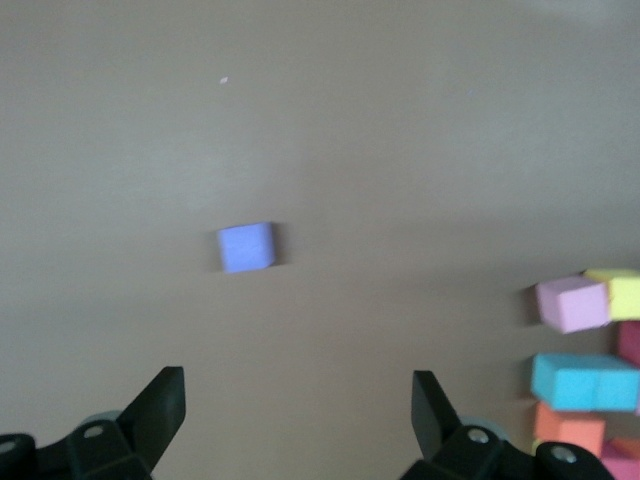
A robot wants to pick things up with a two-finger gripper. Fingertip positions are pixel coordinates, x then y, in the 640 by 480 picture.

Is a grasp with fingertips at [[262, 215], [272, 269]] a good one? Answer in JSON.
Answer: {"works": true}

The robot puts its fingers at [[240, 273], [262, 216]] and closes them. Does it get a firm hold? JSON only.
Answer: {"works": true}

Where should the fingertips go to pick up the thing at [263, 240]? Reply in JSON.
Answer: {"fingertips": [[247, 216], [250, 273]]}

